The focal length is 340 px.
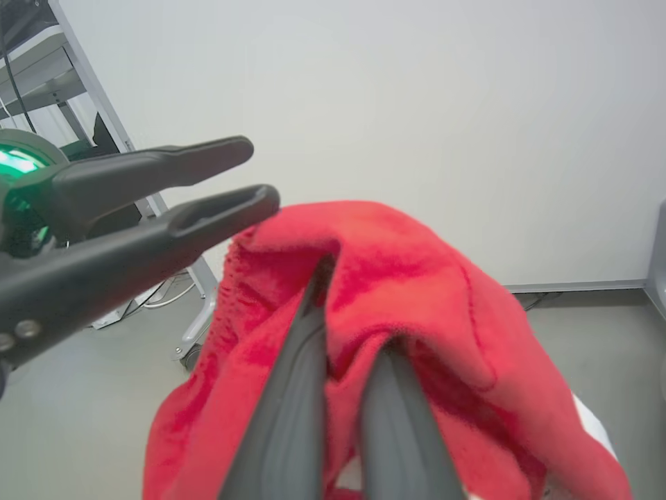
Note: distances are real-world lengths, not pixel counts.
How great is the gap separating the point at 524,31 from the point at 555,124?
5.33 inches

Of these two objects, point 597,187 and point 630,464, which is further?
point 597,187

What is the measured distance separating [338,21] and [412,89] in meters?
0.143

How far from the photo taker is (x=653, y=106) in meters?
0.423

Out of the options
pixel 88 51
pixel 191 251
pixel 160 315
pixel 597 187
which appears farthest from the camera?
pixel 160 315

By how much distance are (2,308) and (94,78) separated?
78.0cm

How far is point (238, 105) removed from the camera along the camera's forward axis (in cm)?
59.8

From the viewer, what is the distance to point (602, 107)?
0.442m

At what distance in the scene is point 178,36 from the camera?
561 mm

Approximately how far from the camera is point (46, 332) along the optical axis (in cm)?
7.7

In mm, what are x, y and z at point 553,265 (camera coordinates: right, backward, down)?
(396, -592, 28)

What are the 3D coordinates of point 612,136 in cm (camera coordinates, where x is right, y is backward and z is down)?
(39.9, -45.7, -16.2)

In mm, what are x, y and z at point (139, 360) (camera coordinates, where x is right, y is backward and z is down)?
(-514, -915, 292)

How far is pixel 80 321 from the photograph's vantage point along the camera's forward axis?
0.080 meters

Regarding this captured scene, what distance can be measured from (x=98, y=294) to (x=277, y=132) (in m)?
0.572

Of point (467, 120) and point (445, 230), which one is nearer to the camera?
point (467, 120)

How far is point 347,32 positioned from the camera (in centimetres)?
48.7

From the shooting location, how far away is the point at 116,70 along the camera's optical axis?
631 mm

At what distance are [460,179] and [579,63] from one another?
8.60 inches

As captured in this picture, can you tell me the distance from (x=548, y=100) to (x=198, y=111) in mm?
578

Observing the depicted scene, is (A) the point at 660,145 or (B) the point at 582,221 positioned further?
(B) the point at 582,221

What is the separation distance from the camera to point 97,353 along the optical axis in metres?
1.006

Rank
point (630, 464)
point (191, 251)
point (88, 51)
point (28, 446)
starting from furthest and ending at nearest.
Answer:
point (28, 446), point (88, 51), point (630, 464), point (191, 251)
